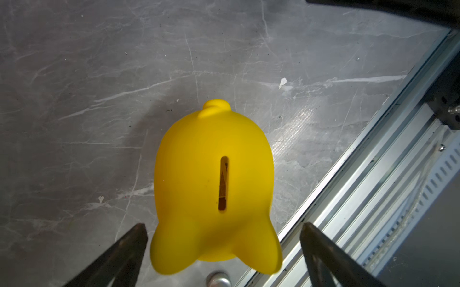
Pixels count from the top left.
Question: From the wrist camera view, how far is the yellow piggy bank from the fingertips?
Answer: 1.1 inches

